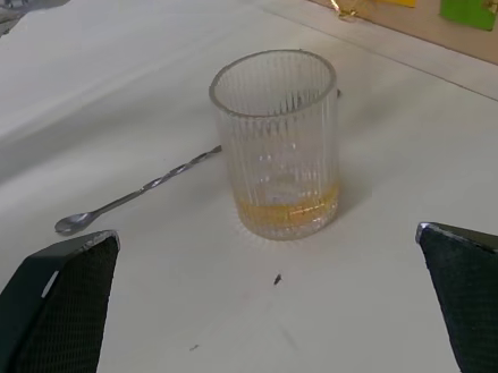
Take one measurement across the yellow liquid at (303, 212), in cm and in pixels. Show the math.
True size ≈ 5.9 cm
Edge pixels: (243, 221), (336, 208)
Size in pixels = sqrt((336 - 243)^2 + (221 - 208)^2) = 94 px
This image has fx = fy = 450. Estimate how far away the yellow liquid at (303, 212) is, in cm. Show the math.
Depth = focal length * true size / size in pixels = 450 * 5.9 / 94 = 28.2 cm
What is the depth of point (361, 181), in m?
0.30
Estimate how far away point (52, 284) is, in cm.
6.9
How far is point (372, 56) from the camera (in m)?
0.41
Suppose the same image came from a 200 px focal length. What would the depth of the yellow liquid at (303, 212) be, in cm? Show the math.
Depth = focal length * true size / size in pixels = 200 * 5.9 / 94 = 12.6 cm
